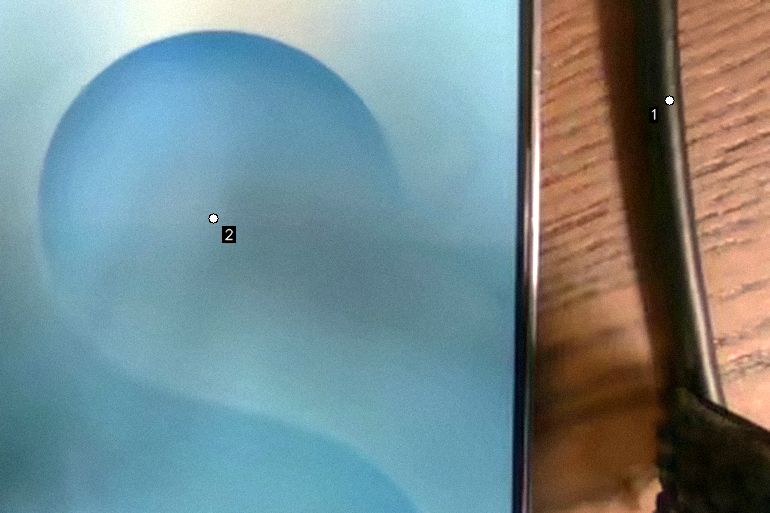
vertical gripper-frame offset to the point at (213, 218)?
Up 2.7 cm.

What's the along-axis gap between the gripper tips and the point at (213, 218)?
Approximately 0.9 cm.

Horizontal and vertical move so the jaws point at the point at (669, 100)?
Right 4.4 cm and up 3.9 cm.

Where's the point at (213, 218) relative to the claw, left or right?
Left.

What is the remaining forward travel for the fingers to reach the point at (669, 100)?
Approximately 1.6 cm.

